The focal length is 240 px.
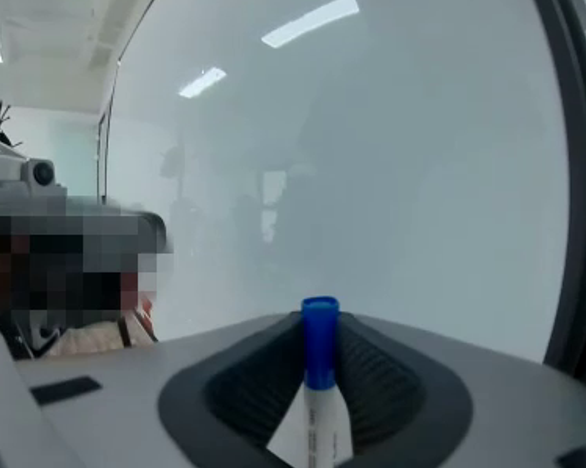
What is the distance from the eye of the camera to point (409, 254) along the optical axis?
4.96 inches

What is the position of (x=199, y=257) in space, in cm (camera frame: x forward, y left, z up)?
(29.8, 11.9, -3.1)

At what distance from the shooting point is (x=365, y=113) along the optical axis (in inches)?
5.06

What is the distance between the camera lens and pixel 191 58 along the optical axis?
27.4 centimetres

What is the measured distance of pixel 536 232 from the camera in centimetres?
7.8

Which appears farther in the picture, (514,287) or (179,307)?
(179,307)

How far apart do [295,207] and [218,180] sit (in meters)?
0.11

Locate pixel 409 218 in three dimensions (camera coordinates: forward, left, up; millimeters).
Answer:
(123, -65, 8)

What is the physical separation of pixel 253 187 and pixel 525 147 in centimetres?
19.7

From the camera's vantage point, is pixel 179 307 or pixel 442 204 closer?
pixel 442 204

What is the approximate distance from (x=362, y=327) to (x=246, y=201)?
157 millimetres

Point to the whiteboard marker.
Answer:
(320,426)

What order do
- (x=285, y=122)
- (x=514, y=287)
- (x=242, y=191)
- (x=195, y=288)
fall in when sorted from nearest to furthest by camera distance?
1. (x=514, y=287)
2. (x=285, y=122)
3. (x=242, y=191)
4. (x=195, y=288)

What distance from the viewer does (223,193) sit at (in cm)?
24.3

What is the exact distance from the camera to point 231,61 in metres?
0.21

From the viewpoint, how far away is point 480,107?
0.09 metres

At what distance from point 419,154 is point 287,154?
9.9 centimetres

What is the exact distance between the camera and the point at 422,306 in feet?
0.41
